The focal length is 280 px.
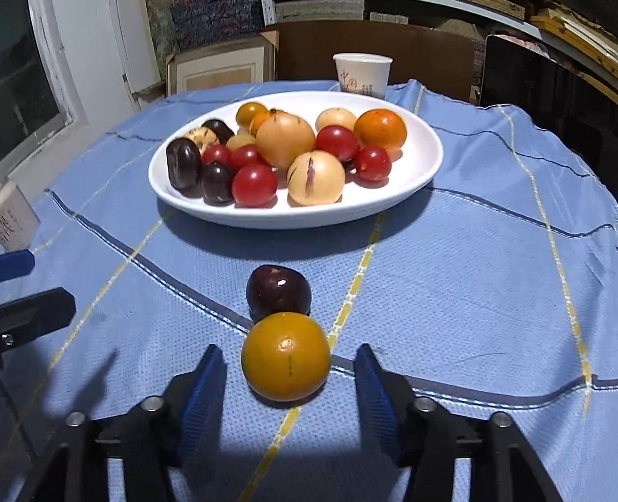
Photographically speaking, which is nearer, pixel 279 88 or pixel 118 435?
pixel 118 435

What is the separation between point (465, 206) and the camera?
0.670 feet

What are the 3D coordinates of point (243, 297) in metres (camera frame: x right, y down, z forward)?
(-0.037, 0.026, 0.153)

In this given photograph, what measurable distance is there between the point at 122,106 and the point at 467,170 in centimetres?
153.0

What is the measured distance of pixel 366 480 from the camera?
87mm

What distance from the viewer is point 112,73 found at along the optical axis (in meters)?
0.924

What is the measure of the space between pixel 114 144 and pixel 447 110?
21.23 inches

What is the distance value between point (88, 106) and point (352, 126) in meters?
1.381

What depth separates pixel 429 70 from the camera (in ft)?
2.901

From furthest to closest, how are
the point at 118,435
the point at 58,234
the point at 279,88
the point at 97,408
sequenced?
the point at 279,88, the point at 58,234, the point at 97,408, the point at 118,435

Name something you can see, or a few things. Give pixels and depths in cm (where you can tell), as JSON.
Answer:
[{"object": "paper cup", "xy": [362, 75], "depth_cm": 28.5}, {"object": "white plate", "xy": [421, 169]}, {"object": "dark plum", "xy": [278, 290], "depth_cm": 12.5}, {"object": "yellow-orange fruit", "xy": [285, 356], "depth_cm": 9.7}]

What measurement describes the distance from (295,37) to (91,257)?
4.051 ft

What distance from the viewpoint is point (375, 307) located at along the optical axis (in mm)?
146

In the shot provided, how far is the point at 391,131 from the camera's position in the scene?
0.708 ft

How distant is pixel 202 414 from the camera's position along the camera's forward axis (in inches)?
3.13

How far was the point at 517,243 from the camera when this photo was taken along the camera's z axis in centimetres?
17.5

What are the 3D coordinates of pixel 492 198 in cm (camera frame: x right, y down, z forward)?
(16.7, -5.2, 21.2)

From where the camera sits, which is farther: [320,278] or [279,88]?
[279,88]
